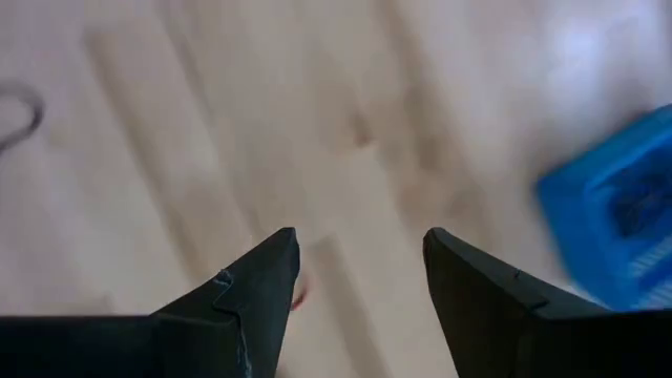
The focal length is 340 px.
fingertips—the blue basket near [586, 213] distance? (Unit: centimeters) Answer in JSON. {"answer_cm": 15.8}
